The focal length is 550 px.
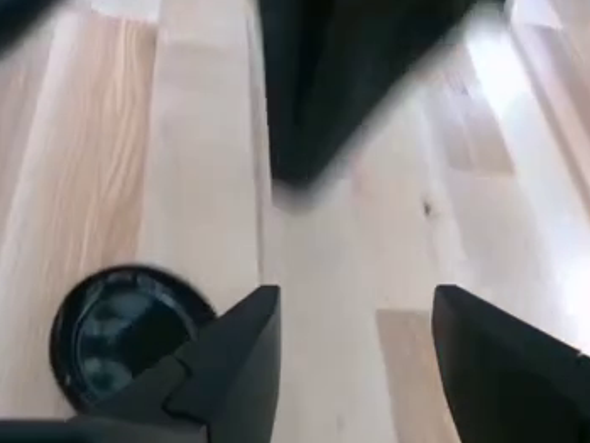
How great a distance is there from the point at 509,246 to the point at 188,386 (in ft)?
0.68

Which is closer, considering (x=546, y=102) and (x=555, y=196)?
(x=555, y=196)

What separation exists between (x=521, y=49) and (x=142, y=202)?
260 millimetres

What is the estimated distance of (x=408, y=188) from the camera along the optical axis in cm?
24.7

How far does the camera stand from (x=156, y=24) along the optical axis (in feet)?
0.88

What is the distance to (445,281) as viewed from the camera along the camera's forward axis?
0.22 m

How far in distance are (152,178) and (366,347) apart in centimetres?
10.4

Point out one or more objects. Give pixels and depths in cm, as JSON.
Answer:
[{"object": "small round plate", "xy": [114, 339], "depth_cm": 17.5}]

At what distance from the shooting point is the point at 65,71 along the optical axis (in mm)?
235

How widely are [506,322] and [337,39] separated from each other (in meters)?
0.08

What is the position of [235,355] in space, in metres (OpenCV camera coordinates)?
(-0.008, 0.018, 0.075)

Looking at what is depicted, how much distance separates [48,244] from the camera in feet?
0.62

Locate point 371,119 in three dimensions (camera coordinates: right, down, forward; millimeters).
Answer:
(22, -29, 155)

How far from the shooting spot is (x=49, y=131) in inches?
8.49

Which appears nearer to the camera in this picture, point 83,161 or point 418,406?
point 418,406

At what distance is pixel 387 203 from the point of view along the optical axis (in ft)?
0.78

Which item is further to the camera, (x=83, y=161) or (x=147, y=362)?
(x=83, y=161)

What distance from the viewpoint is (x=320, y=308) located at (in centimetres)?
20.2
